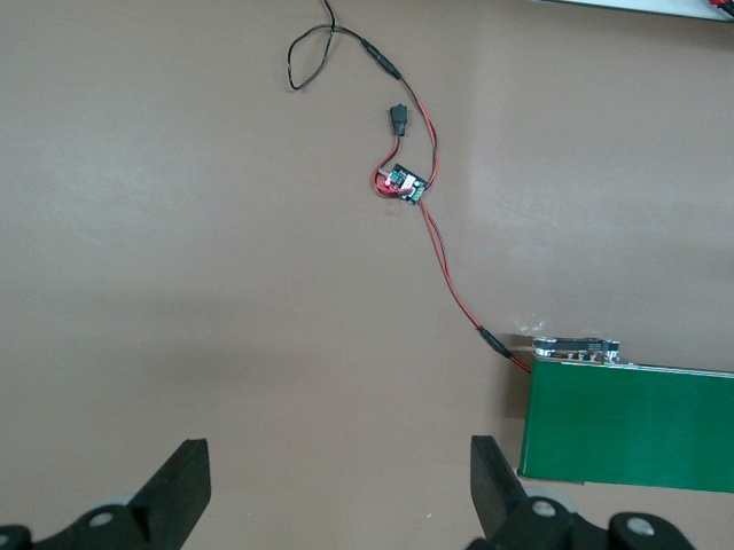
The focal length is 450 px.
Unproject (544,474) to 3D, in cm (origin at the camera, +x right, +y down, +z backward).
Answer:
(21.8, 24.5, -55.3)

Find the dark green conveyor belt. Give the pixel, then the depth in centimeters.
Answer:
(631, 425), 54.7 centimeters

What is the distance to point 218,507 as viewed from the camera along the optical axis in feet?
2.027

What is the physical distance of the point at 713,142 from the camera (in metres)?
0.590

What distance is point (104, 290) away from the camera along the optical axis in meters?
0.590

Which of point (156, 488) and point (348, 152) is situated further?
point (348, 152)

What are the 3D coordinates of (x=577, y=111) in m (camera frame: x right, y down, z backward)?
(0.273, -0.223, -0.583)

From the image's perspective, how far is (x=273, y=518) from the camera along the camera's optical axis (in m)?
0.622

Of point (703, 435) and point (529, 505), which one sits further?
point (703, 435)

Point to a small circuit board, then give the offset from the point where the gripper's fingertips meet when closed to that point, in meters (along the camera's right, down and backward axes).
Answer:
(403,182), offset (0.052, -0.188, -0.412)

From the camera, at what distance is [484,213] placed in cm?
59.2

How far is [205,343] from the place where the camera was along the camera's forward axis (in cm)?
59.9

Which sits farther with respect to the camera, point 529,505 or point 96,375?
point 96,375

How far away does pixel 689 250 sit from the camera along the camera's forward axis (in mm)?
602

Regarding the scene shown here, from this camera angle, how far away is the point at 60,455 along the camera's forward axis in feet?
1.988

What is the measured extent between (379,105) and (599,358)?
0.432 metres

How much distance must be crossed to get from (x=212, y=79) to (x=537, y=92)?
0.423 m

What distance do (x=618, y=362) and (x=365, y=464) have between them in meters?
0.368

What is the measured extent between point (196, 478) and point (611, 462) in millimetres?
568
